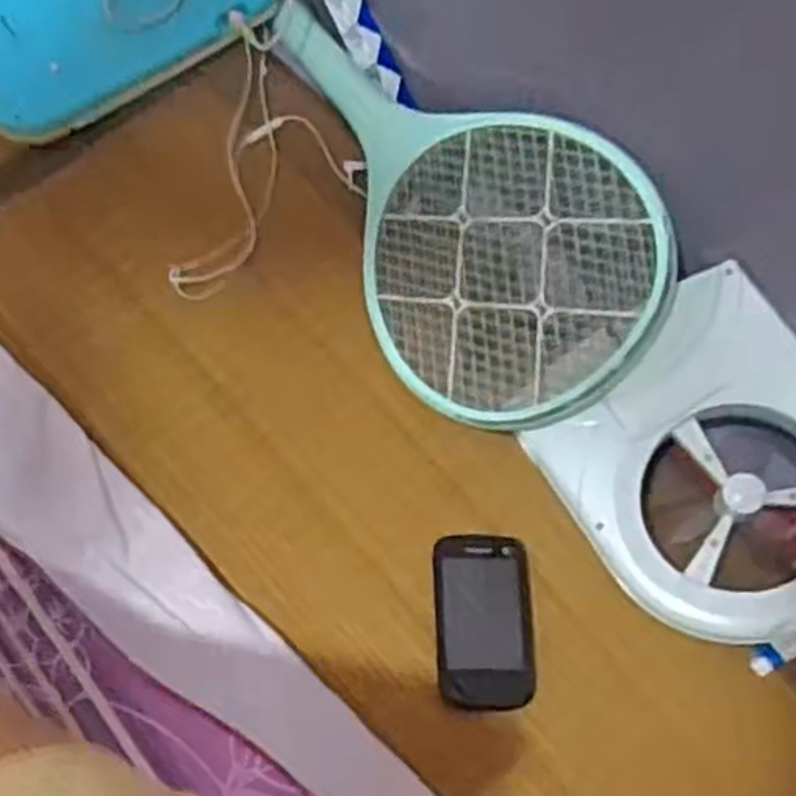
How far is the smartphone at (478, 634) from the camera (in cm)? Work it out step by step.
Opposite edges: (479, 535), (489, 713)
True span parallel to the image plane ≈ 11.6 cm
Span in the image = √((489 - 479)² + (713 - 535)²) = 178 px
Focal length ≈ 980 px
Distance from the camera = focal length · true span / span in the image = 980 · 11.6 / 178 = 63.9 cm
